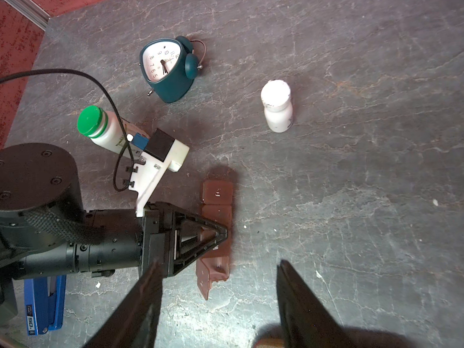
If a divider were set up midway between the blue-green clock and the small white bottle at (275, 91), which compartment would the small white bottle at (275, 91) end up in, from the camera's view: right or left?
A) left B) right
B
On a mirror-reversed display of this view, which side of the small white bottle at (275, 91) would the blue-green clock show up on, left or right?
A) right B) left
A
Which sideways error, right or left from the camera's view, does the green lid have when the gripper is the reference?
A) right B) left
B
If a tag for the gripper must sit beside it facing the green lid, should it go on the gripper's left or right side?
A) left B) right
A
